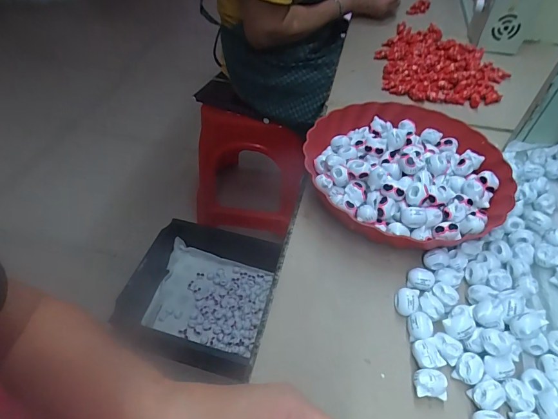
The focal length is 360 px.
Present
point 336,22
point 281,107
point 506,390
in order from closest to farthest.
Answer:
1. point 506,390
2. point 336,22
3. point 281,107

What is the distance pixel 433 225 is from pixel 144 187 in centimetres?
141.9

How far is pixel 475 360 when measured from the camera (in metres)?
0.31

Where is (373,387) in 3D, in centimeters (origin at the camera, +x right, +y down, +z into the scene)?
(8.1, 15.3, 31.4)

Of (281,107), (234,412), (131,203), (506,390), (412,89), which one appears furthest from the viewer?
(131,203)

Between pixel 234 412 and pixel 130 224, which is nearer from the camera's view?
pixel 234 412

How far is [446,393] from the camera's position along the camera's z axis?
0.30 meters

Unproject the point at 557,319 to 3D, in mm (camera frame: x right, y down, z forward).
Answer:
(264, 104, 346)

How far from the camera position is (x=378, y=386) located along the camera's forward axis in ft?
1.03

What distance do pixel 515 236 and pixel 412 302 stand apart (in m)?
0.16

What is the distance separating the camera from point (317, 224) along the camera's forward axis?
1.380 feet

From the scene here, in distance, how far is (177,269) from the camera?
118.2cm

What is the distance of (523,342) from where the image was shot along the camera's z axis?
1.072ft

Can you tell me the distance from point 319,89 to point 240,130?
0.26 m

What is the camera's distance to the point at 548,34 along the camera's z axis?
729mm

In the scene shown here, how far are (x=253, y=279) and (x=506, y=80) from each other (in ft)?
2.72

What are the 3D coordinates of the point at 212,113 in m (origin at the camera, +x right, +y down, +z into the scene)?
(-0.186, -0.266, 1.015)

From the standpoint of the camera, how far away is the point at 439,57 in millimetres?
684

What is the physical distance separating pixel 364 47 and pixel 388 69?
99 millimetres

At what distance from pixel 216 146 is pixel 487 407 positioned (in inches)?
38.13

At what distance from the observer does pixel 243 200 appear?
1750mm

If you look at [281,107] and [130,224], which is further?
[130,224]

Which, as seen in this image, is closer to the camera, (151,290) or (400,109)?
(400,109)
